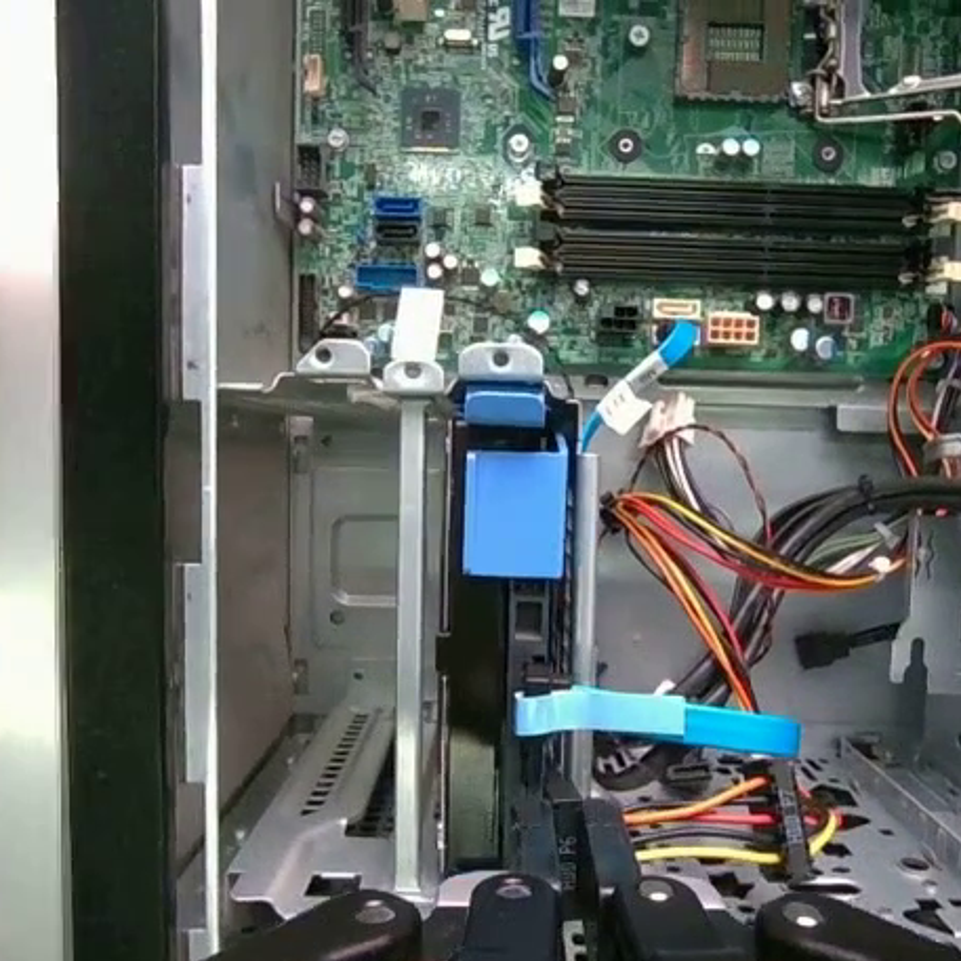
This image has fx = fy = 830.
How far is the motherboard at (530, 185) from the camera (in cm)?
29.8
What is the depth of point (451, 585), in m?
0.178
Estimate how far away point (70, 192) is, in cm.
15.0
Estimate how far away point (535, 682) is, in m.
0.175
